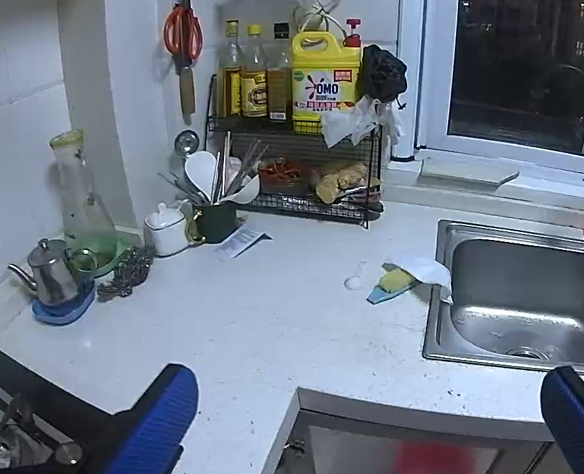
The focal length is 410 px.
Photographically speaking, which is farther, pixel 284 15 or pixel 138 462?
pixel 284 15

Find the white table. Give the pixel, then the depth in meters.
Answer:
(261,333), 0.580 meters

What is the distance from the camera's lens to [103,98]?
63.0 cm

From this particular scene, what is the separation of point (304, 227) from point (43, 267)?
0.508m

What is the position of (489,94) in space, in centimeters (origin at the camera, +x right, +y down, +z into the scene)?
(45.2, -34.3, 83.9)

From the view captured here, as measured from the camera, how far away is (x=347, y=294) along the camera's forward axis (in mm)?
634

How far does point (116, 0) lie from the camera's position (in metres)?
0.570

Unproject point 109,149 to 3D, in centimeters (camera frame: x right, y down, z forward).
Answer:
(-33.5, -15.6, 67.8)

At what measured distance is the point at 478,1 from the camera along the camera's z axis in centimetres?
73.0

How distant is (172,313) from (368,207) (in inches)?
17.12

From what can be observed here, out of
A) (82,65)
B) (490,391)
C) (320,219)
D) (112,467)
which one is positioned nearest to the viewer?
(112,467)

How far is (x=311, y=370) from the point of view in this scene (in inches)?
20.04

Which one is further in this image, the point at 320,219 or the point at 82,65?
the point at 320,219

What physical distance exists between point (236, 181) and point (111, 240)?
0.279 m

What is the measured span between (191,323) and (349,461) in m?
0.323

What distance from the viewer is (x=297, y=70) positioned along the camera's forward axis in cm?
72.4

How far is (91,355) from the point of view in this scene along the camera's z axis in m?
0.565

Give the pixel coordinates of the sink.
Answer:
(546, 307)

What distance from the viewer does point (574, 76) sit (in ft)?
2.429
